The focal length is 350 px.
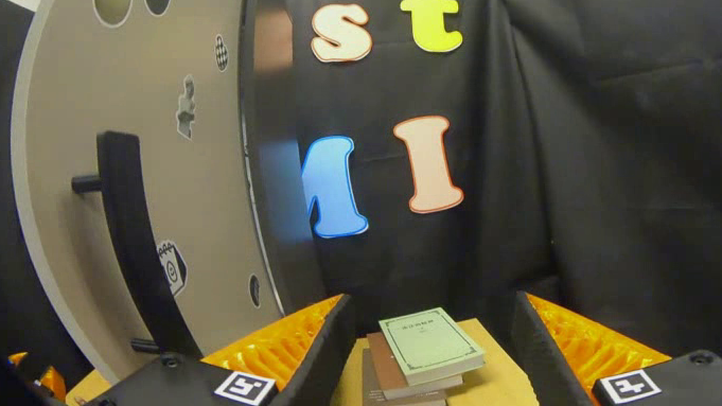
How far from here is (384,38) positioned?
2.826 feet

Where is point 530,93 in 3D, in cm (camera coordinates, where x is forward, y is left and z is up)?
(77.0, -44.3, 32.4)

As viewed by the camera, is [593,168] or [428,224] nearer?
[593,168]

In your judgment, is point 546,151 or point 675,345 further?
point 546,151

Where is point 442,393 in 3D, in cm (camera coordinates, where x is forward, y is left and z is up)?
(53.6, -12.6, -41.4)

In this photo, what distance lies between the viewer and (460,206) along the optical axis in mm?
904

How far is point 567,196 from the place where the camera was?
0.720 meters

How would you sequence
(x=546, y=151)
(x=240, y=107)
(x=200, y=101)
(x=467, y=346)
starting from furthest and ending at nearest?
(x=546, y=151) > (x=467, y=346) > (x=240, y=107) > (x=200, y=101)

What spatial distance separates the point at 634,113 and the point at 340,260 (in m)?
0.811

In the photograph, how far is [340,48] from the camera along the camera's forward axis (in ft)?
2.792

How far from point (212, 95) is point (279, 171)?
19.6 cm

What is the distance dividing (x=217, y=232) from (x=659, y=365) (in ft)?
1.050

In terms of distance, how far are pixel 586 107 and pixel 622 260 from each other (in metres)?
0.418

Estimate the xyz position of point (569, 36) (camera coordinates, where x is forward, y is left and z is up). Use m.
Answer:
(0.619, -0.498, 0.459)

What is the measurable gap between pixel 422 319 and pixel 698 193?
656 millimetres

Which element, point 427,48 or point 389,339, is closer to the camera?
point 389,339

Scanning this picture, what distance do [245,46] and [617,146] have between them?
2.416ft

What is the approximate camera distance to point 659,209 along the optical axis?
1.608ft

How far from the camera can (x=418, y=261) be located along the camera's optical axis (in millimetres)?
899

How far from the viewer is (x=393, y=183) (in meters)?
0.885

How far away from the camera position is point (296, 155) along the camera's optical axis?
649mm

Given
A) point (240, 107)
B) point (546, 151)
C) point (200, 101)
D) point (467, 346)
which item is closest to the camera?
point (200, 101)

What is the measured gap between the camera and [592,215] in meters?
0.658
